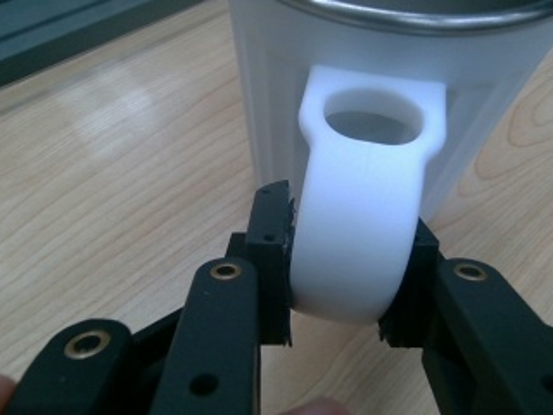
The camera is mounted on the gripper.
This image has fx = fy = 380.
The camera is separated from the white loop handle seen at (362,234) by 70 mm.
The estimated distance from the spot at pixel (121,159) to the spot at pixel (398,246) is 149 mm.
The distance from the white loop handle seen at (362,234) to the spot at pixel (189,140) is 135 mm.
